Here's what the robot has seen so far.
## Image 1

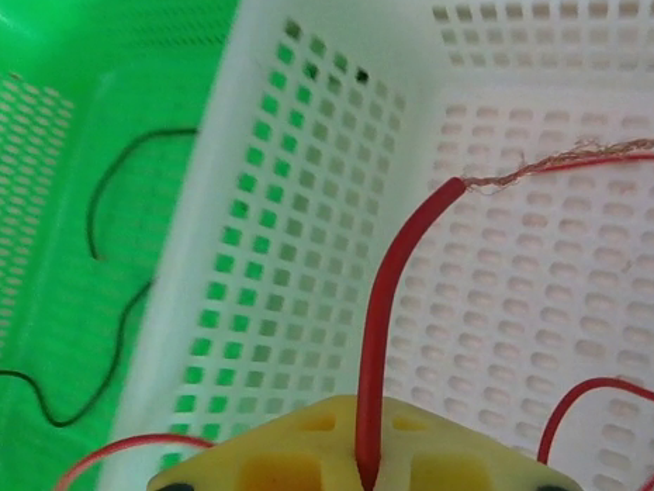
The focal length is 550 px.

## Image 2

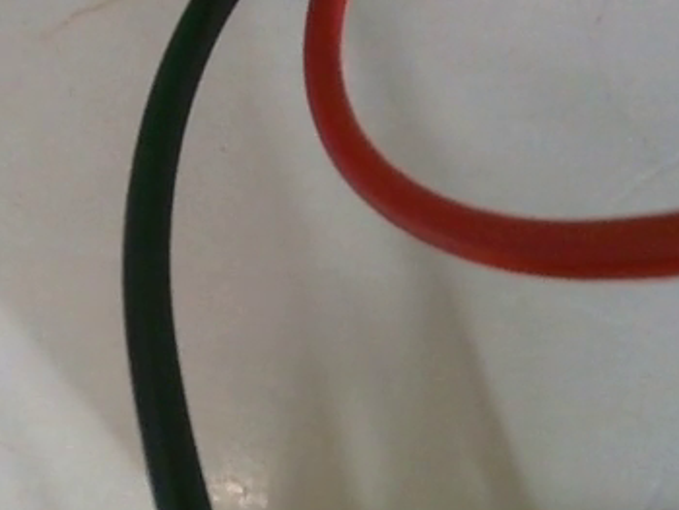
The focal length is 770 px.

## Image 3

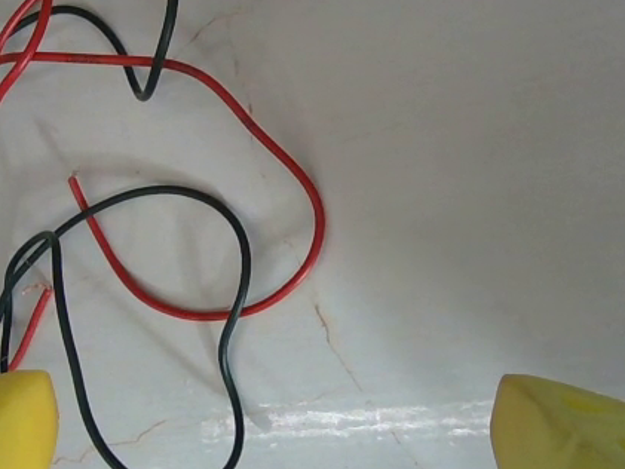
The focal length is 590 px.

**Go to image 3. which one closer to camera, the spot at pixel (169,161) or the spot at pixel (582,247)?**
When the spot at pixel (169,161) and the spot at pixel (582,247) are compared by distance to the camera, the closer is the spot at pixel (582,247).

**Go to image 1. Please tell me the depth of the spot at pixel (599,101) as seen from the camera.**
The range from the camera to the spot at pixel (599,101) is 0.221 m.

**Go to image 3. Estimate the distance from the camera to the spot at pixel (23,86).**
The depth of the spot at pixel (23,86) is 0.228 m.

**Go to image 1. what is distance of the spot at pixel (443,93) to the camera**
The camera is separated from the spot at pixel (443,93) by 0.254 m.

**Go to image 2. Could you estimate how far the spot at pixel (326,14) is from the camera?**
In camera coordinates, the spot at pixel (326,14) has a depth of 0.080 m.

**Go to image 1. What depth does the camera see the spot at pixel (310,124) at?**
The depth at the spot at pixel (310,124) is 0.221 m.

